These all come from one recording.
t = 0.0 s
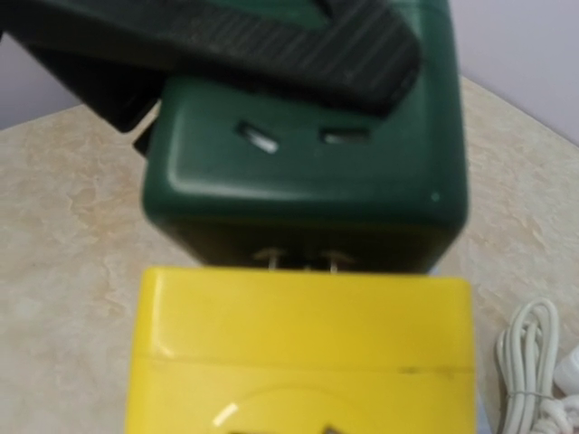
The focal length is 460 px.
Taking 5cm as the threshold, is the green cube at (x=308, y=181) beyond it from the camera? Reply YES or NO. YES
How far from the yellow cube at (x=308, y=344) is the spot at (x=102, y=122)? 52.9cm
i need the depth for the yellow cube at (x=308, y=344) 7.0cm
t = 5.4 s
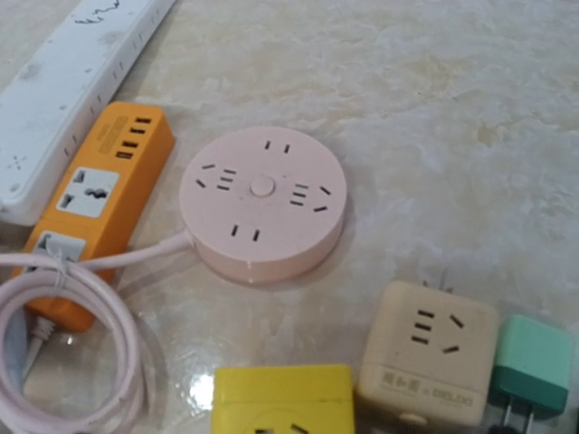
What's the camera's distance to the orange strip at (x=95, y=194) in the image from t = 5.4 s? 27.6cm
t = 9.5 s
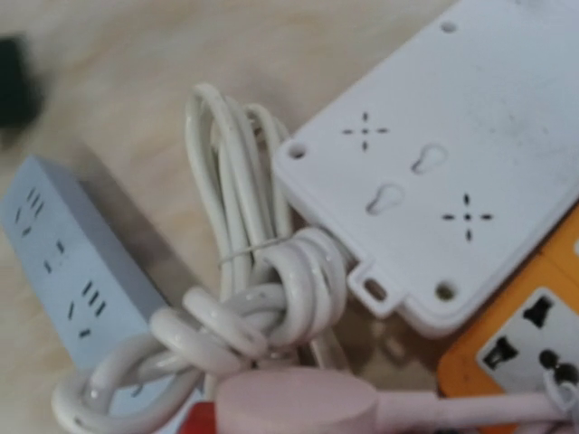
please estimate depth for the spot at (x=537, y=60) 14.1cm
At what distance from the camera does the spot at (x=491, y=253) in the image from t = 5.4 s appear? 27.5cm
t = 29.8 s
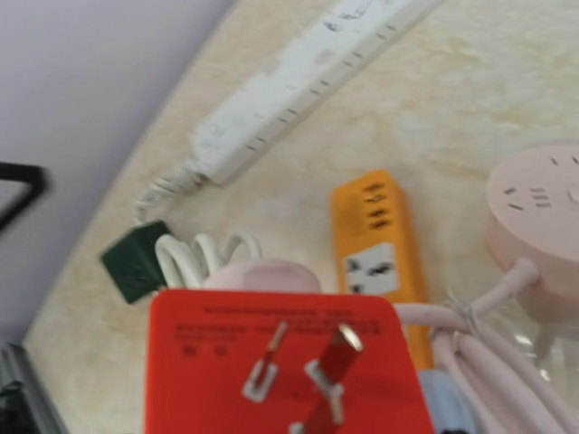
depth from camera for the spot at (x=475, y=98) 34.0cm
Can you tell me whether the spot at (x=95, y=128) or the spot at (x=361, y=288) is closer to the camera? the spot at (x=361, y=288)
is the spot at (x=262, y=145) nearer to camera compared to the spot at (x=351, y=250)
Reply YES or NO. NO
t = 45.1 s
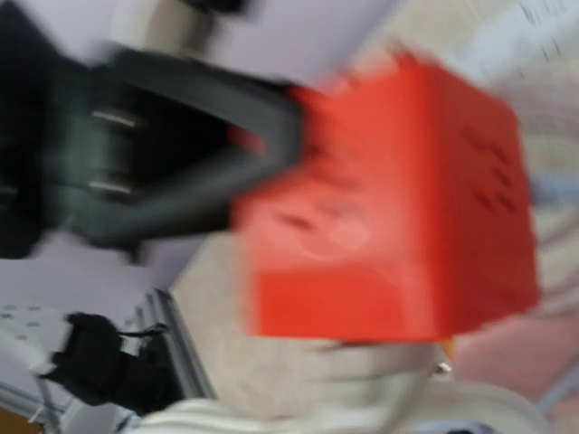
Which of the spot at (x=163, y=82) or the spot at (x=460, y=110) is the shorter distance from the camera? the spot at (x=460, y=110)
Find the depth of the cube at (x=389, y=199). 9.1cm
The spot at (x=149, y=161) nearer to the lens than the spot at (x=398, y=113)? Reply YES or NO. NO
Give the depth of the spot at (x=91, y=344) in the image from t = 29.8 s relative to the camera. 49.2cm
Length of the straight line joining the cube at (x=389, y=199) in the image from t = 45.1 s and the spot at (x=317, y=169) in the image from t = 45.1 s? 2.2cm
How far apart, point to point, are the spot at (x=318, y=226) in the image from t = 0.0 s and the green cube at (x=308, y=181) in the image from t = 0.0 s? 0.7cm
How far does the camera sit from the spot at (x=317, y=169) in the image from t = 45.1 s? 10.7cm
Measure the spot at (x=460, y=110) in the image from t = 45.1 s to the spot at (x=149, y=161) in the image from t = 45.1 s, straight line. 9.5cm
